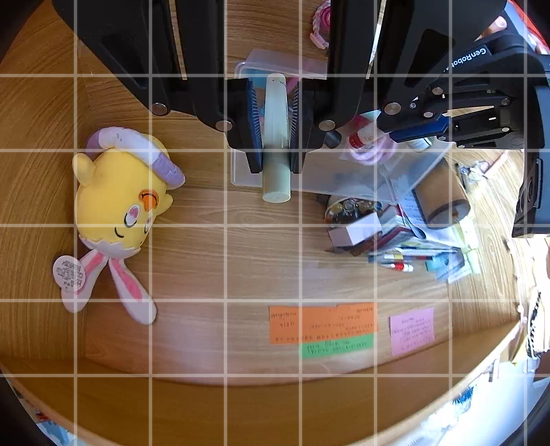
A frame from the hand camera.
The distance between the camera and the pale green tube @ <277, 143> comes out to 11.4 cm.
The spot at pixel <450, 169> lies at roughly 28.2 cm from the camera.
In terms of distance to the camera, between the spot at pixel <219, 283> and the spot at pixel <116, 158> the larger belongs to the spot at pixel <219, 283>.
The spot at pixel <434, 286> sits 40.5 cm from the camera.
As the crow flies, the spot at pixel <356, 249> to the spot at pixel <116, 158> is 38.6 cm.
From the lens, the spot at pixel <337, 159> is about 32.5 cm away.
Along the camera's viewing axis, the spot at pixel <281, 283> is 34.1 cm out.
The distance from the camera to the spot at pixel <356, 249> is 34.9 cm.
